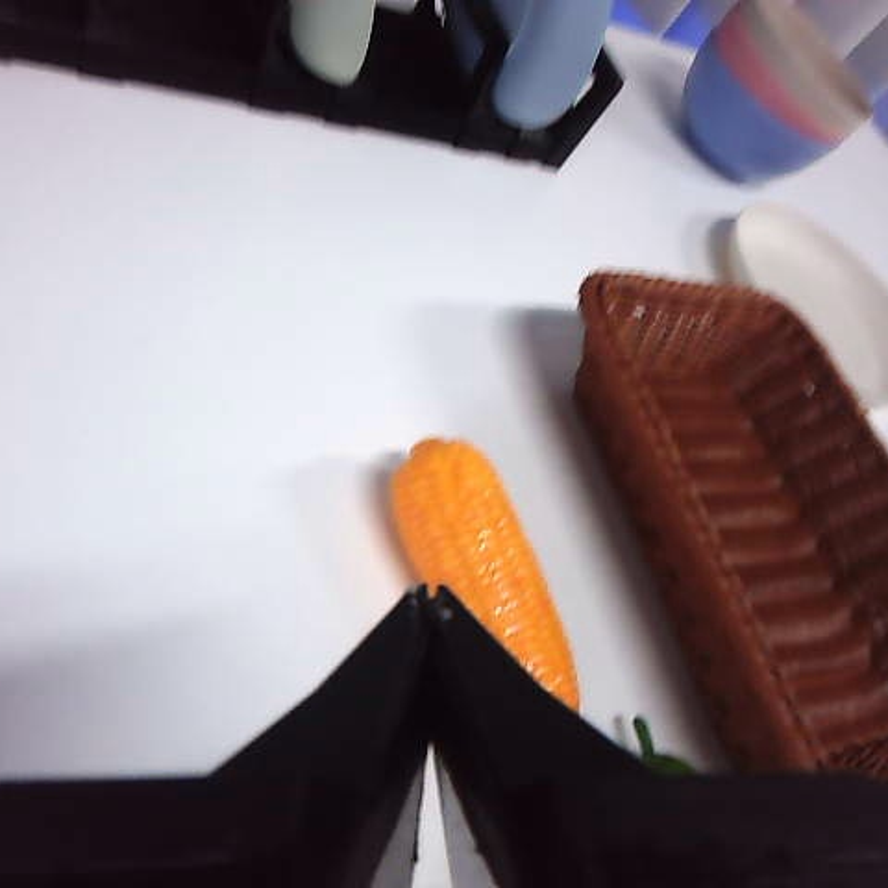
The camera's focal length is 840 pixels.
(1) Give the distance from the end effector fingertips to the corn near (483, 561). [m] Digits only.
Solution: 0.204
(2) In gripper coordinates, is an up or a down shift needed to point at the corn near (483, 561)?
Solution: down
